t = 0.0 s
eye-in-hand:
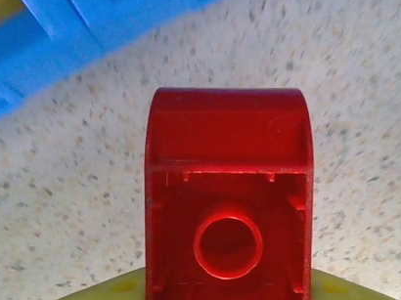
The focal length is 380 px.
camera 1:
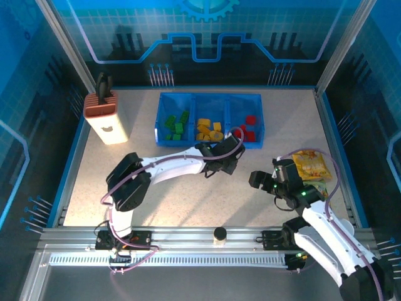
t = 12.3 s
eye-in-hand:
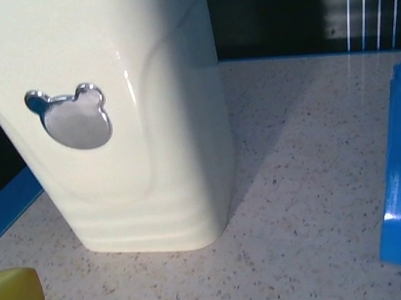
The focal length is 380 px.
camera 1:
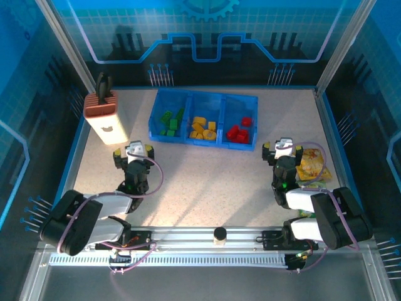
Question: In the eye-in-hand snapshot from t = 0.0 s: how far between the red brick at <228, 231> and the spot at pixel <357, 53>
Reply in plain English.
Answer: About 144mm apart.

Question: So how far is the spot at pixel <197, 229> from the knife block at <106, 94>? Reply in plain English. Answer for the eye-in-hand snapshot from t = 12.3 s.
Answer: approx 113mm

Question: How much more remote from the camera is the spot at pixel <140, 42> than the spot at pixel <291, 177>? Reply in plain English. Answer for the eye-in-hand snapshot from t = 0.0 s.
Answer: Around 116mm deeper.

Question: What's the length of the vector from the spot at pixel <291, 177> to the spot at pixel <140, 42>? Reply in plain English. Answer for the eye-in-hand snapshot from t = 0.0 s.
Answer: 139mm or so.

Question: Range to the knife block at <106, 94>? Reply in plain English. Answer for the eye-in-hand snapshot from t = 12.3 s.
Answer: 201mm from the camera.

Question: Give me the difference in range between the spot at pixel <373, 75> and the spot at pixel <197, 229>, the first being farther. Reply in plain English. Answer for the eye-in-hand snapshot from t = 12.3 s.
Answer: Looks like 151mm.

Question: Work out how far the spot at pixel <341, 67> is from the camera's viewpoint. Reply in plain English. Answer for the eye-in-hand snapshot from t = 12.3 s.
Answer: Depth: 447mm.

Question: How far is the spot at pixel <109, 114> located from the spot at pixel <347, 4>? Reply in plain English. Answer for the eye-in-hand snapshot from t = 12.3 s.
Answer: Somewhere around 385mm.

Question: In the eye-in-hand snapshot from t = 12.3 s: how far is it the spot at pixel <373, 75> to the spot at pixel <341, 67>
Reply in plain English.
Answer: Best guess: 46mm.

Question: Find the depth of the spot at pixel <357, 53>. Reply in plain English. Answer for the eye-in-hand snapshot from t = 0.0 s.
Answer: Estimated at 186mm.

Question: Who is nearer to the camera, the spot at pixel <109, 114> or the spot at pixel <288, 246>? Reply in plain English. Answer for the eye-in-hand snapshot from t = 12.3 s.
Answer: The spot at pixel <109, 114> is in front.

